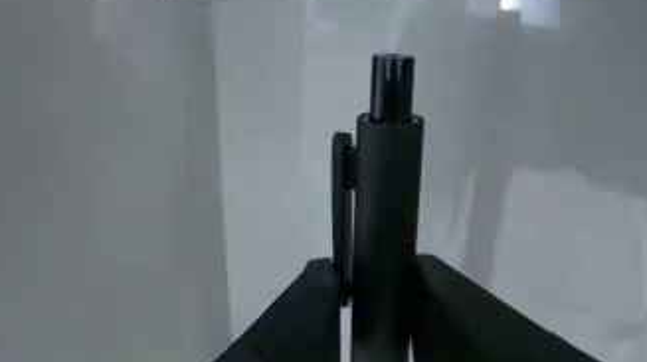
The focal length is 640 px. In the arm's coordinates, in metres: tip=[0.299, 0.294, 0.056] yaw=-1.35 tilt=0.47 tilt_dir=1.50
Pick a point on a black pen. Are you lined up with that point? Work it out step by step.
Black pen: pixel (376, 287)
Where the gripper would land: (372, 287)
Gap right in the picture ≈ 0.004 m
Gap up in the picture ≈ 0.004 m
Picture right, in the arm's axes = (cos(yaw), sin(yaw)) = (cos(-1.35), sin(-1.35)) = (0.219, -0.976)
Picture up, in the arm's axes = (-sin(yaw), cos(yaw)) = (0.976, 0.219)
Move = gap right · picture right + gap up · picture up = 0.004 · (0.219, -0.976) + 0.004 · (0.976, 0.219) = (0.005, -0.003) m
Target = tip + move = (0.299, 0.294) + (0.005, -0.003) = (0.304, 0.291) m
Length of the move = √(0.005² + (-0.003)²) = 0.006 m
Lined up (within 0.02 m)? 0.006 < 0.02, so yes
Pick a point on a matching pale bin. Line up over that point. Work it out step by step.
Matching pale bin: pixel (72, 109)
Where the gripper would land: (372, 287)
Gap right in the picture ≈ -0.069 m
Gap up in the picture ≈ 0.027 m
Picture right, in the arm's axes = (cos(yaw), sin(yaw)) = (cos(-1.35), sin(-1.35)) = (0.219, -0.976)
Picture up, in the arm's axes = (-sin(yaw), cos(yaw)) = (0.976, 0.219)
Move = gap right · picture right + gap up · picture up = -0.069 · (0.219, -0.976) + 0.027 · (0.976, 0.219) = (0.011, 0.073) m
Target = tip + move = (0.299, 0.294) + (0.011, 0.073) = (0.310, 0.367) m
Length of the move = √(0.011² + 0.073²) = 0.074 m
Lined up before moving (within 0.02 m)? 0.074 ≥ 0.02, so no
